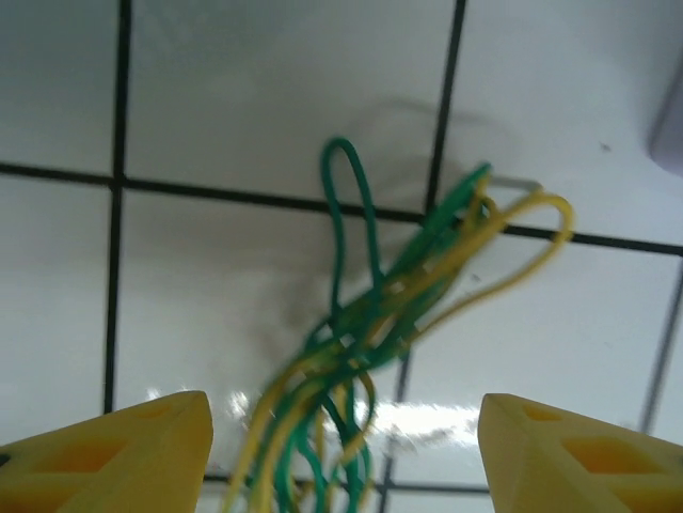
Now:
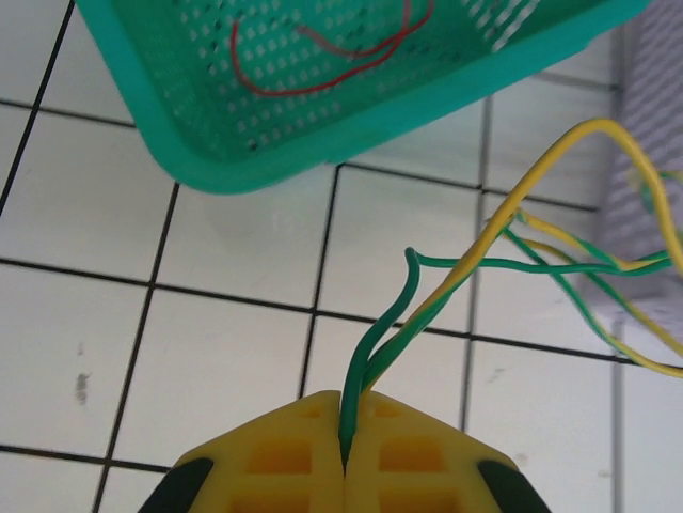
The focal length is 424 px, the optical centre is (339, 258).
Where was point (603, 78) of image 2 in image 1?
out of view
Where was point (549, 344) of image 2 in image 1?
[573, 229]
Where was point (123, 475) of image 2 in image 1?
out of view
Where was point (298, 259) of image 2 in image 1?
[68, 70]
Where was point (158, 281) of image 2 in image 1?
out of view
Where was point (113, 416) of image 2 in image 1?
out of view
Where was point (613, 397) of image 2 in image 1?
[668, 314]
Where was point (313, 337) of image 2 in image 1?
[121, 231]
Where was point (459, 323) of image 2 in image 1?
[408, 195]
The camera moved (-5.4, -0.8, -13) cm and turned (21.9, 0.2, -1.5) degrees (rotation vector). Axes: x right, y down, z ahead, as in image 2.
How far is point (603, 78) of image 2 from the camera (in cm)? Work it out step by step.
In image 1: out of view, so can't triangulate
Estimated depth ≈ 31.7 cm
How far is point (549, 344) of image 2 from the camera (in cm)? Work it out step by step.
In image 1: (573, 229)
Lens distortion: small
Without the rotation = (573, 229) rotated by (-21.9, -0.2, 1.5) degrees = (582, 402)
Disparity in y = 402 − 344 = 58 px
Pixels from centre = 402 − 258 = 144 px
Depth = (focal length × move down − pixels from centre × move ahead) / disparity = (424 × (-0.8) − 144 × (-13)) / 58 = (-339.2 − (-1872)) / 58 = 1532.8 / 58 = 26.4 cm
